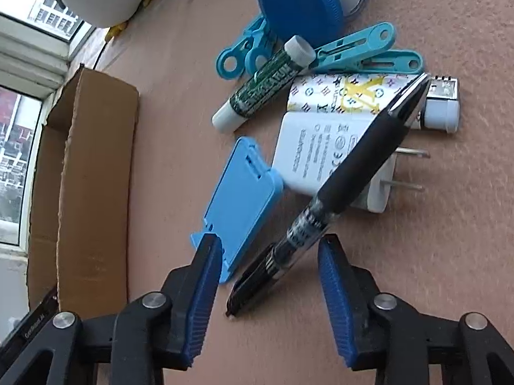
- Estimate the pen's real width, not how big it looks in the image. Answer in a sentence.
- A grasp on the pen requires a jaw opening of about 1.1 cm.
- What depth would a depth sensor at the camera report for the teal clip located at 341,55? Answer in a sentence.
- The teal clip located at 341,55 has a depth from the camera of 12.8 cm.
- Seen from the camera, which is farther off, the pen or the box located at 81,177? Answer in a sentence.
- Given the pen and the box located at 81,177, the farther one from the lens is the box.
